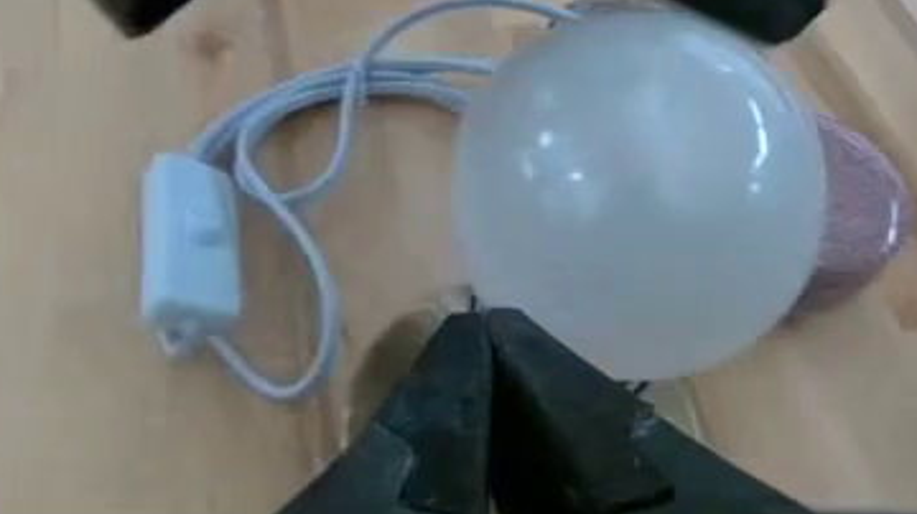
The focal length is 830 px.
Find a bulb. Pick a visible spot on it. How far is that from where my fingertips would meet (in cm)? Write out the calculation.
Where the fingertips would meet: pixel (490, 361), depth ≈ 10.9 cm
Bulb: pixel (640, 151), depth ≈ 12.2 cm
Forward = object depth - fingertip depth = 12.2 - 10.9 = 1.3 cm
Right of the fingertips ≈ 2.4 cm
Down from the fingertips ≈ -2.9 cm
Total distance = √(forward² + right² + down²) = √(1.3² + 2.4² + (-2.9)²) = 4.0 cm
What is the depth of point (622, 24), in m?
0.136
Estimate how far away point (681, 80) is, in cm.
12.6
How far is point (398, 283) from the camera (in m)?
0.258
